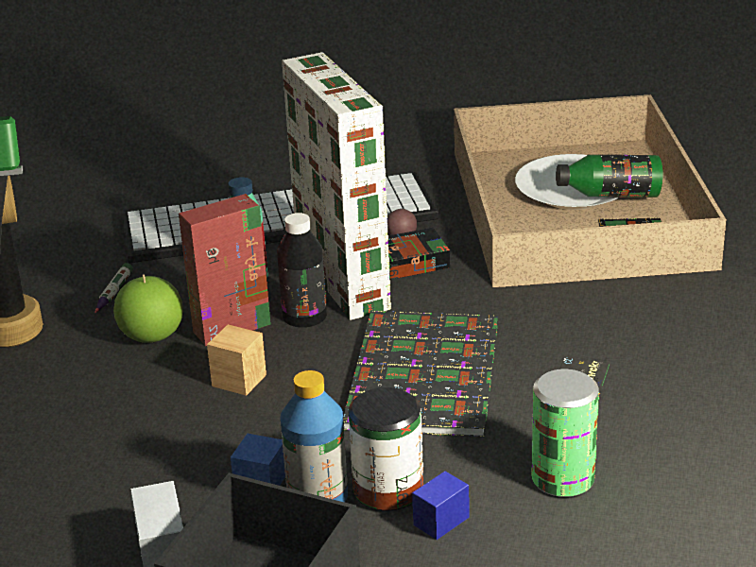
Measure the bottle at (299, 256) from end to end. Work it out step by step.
Actual span: about 14.5 cm
Endpoints: (296, 214), (305, 326)
Apparent span = sqrt((305 - 296)^2 + (326 - 214)^2) = 112 px
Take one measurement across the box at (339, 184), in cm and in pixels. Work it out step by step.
Actual span: about 32.4 cm
Endpoints: (330, 60), (350, 319)
Apparent span = sqrt((350 - 330)^2 + (319 - 60)^2) = 260 px
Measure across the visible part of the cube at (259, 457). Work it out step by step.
Actual span: about 5.4 cm
Endpoints: (234, 451), (283, 463)
Apparent span = sqrt((283 - 234)^2 + (463 - 451)^2) = 50 px
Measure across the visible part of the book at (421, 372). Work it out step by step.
Actual span: about 15.9 cm
Endpoints: (356, 369), (491, 376)
Apparent span = sqrt((491 - 356)^2 + (376 - 369)^2) = 135 px
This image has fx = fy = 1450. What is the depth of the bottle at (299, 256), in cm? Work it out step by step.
Distance = focal length * actual span / apparent span = 1450 * 14.5 / 112 = 187.7 cm
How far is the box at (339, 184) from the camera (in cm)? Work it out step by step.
Distance = focal length * actual span / apparent span = 1450 * 32.4 / 260 = 180.7 cm
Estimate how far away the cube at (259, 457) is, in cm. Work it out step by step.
Distance = focal length * actual span / apparent span = 1450 * 5.4 / 50 = 156.6 cm
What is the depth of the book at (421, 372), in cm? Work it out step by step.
Distance = focal length * actual span / apparent span = 1450 * 15.9 / 135 = 170.8 cm
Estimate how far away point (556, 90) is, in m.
2.408
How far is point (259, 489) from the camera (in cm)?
142.8
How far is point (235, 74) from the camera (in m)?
2.522
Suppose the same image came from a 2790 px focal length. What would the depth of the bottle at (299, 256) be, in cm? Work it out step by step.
Distance = focal length * actual span / apparent span = 2790 * 14.5 / 112 = 361.2 cm
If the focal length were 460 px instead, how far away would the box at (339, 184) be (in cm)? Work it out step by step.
Distance = focal length * actual span / apparent span = 460 * 32.4 / 260 = 57.3 cm
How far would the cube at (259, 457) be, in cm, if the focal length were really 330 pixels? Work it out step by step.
Distance = focal length * actual span / apparent span = 330 * 5.4 / 50 = 35.6 cm
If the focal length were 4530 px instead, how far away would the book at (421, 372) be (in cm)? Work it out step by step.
Distance = focal length * actual span / apparent span = 4530 * 15.9 / 135 = 533.5 cm
